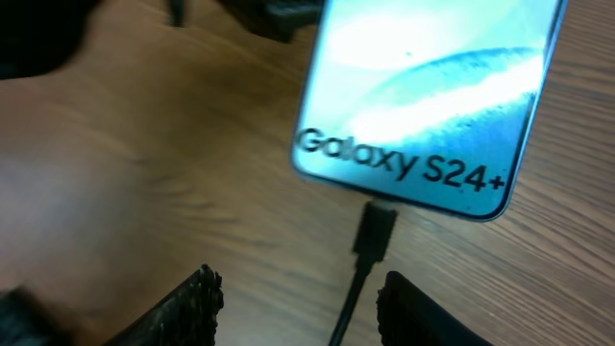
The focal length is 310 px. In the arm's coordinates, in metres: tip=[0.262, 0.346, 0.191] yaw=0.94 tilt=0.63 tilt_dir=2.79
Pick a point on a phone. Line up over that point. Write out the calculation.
Phone: pixel (430, 66)
Going straight down, the gripper lands at: (348, 247)
Error right in the image ~ 0.040 m
Error up in the image ~ 0.069 m
Image right, in the arm's axes = (cos(yaw), sin(yaw)) = (cos(0.94), sin(0.94)) = (0.590, 0.808)
Image up, in the arm's axes = (-sin(yaw), cos(yaw)) = (-0.808, 0.590)
Move = error right * image right + error up * image up = 0.040 * (0.590, 0.808) + 0.069 * (-0.808, 0.590) = (-0.032, 0.073) m
Target = tip + move = (0.262, 0.346) + (-0.032, 0.073) = (0.230, 0.419) m
Distance to move = sqrt((-0.032)**2 + 0.073**2) = 0.080 m
Lined up before moving (within 0.02 m)? 0.080 >= 0.02, so no
